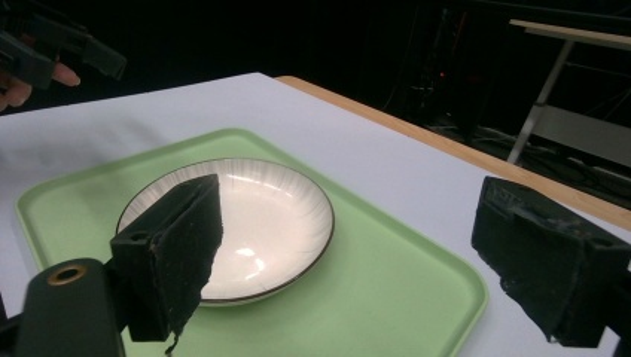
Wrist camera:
1. Tell me: the bowl at pixel <261, 216> or the point at <407, 69>, which is nearer the camera?
the bowl at pixel <261, 216>
2. How much distance lies between the point at <338, 284> and the point at <265, 148>, point to point, in cm?
approximately 23.0 centimetres
3. What distance separates the point at <424, 330> from the camera, in cm?
approximately 24.3 centimetres
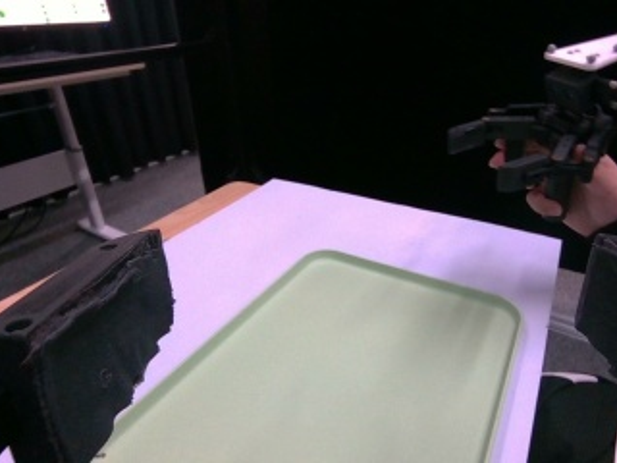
4. Tell me: the point at <409, 191> or the tray at pixel <328, 367>, which is nearer the camera?
the tray at pixel <328, 367>
5. How much distance lies between the point at <409, 191> and the tray at pixel <328, 367>, point to point, in cm?
approximately 76.6 centimetres
6. What distance separates the point at <319, 132> from the camera, in cm?
approximately 120.3 centimetres
